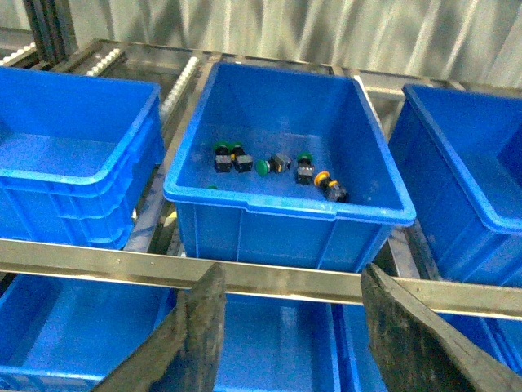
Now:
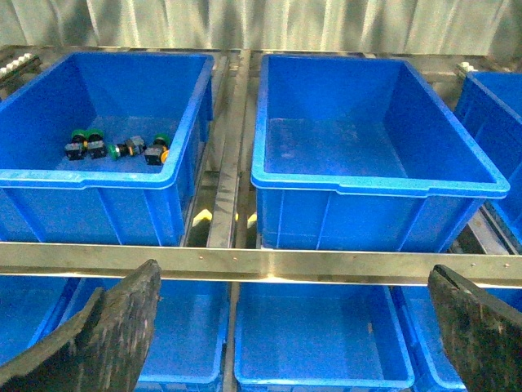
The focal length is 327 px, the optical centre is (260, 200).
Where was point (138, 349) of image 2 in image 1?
on the gripper
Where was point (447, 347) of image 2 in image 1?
on the gripper
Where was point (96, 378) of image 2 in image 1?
on the gripper
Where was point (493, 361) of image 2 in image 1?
on the gripper
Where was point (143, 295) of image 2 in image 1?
on the gripper
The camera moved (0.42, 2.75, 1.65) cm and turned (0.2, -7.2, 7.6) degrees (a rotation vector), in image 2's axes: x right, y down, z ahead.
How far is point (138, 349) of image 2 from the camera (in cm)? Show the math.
In image 1: it moves with the camera, so can't triangulate
Depth ≈ 8.5 cm
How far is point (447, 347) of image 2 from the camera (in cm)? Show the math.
In image 1: it moves with the camera, so can't triangulate
Depth ≈ 8.9 cm
